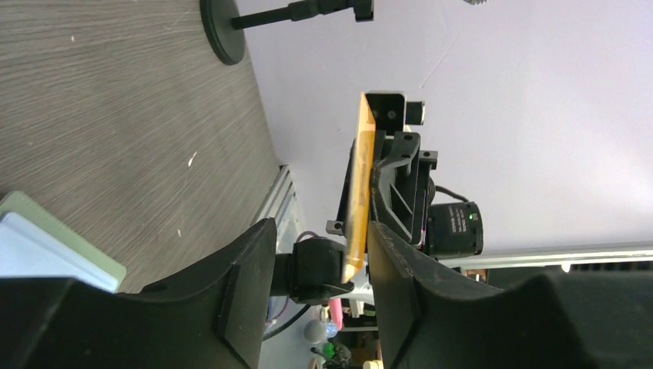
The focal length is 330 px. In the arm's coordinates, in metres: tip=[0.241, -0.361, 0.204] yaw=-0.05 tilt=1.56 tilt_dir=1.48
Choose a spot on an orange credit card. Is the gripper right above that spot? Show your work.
Orange credit card: at (363, 128)
Going straight down, the gripper lands at: (2, 265)
Gap right in the picture ≈ -0.020 m, after correcting for the viewing angle (in raw pixels, the point is right of the landing spot)
Gap up in the picture ≈ 0.036 m
Picture right, in the arm's axes = (cos(yaw), sin(yaw)) = (cos(-0.05), sin(-0.05)) = (0.999, -0.050)
Picture up, in the arm's axes = (-sin(yaw), cos(yaw)) = (0.050, 0.999)
Move = gap right × picture right + gap up × picture up = -0.020 × (0.999, -0.050) + 0.036 × (0.050, 0.999) = (-0.018, 0.037) m
Goal = tip + move = (0.241, -0.361) + (-0.018, 0.037) = (0.223, -0.324) m
Length of the move = √((-0.018)² + 0.037²) = 0.041 m
Lined up (within 0.02 m)? 0.041 ≥ 0.02, so no
